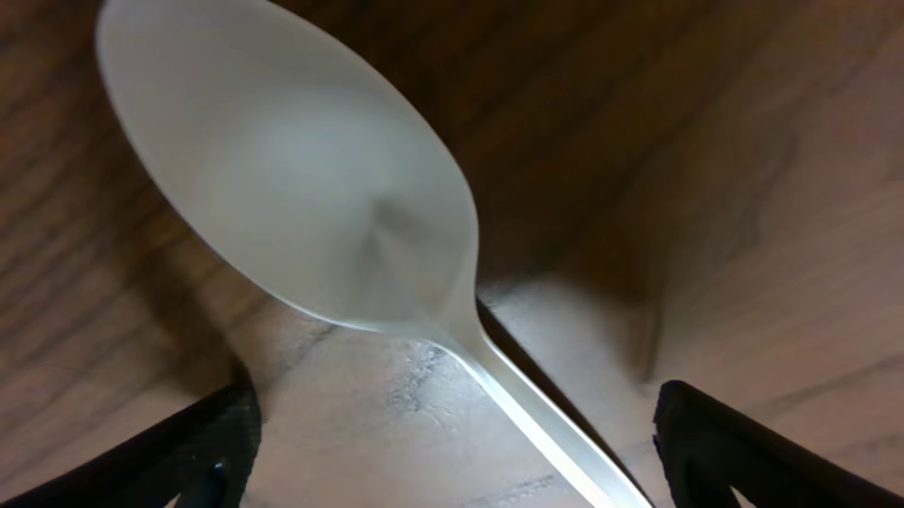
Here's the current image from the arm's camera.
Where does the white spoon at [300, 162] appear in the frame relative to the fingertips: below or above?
above

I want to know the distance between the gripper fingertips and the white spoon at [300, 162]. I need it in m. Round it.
0.06 metres

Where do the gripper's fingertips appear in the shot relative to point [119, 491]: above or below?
above

